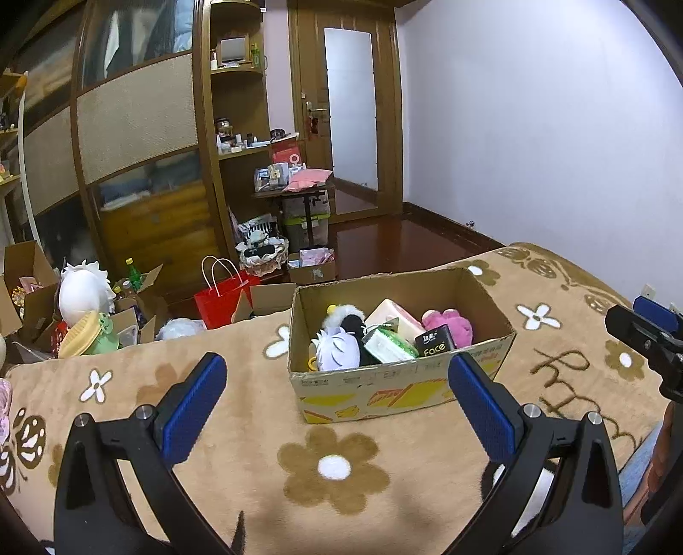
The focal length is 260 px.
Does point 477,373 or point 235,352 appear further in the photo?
point 235,352

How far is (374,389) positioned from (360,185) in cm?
208.1

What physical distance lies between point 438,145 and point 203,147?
1623mm

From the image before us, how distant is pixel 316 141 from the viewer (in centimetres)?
172.9

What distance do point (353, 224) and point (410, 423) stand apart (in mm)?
1986

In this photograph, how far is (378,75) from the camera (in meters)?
1.64

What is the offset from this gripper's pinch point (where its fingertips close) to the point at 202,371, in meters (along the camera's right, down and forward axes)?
(-0.051, 0.000, -0.045)

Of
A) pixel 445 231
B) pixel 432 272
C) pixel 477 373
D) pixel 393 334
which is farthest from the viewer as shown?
pixel 445 231

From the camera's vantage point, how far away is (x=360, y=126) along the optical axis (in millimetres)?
1848

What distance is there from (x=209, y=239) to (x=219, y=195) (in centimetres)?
26.3

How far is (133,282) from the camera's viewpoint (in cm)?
86.3

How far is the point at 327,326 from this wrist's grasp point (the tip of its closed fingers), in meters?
0.20

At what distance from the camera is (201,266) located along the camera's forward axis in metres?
1.29

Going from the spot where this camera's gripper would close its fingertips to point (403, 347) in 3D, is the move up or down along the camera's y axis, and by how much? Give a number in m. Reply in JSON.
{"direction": "down", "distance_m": 0.034}

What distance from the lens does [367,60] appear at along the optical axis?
1562 millimetres

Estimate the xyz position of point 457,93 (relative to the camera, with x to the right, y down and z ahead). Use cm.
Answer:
(82.1, -127.9, 134.3)

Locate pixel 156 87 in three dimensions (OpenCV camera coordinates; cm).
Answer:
(-81.4, -85.5, 72.2)

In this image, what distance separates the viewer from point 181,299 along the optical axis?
1309 millimetres

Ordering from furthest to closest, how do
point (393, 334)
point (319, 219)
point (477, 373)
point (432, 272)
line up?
point (319, 219) > point (432, 272) > point (393, 334) > point (477, 373)

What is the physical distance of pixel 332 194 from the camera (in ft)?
6.49

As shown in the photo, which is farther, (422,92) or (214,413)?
(422,92)

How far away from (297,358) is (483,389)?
0.23m

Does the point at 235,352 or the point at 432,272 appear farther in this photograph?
the point at 235,352

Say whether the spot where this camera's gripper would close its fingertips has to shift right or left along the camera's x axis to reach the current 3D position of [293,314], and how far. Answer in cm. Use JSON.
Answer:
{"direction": "left", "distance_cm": 5.1}

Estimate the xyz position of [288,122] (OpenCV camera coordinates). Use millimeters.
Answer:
(-345, -1087, 1584)

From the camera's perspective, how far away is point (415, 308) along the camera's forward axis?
37.7 cm

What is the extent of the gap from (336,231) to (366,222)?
0.32 metres
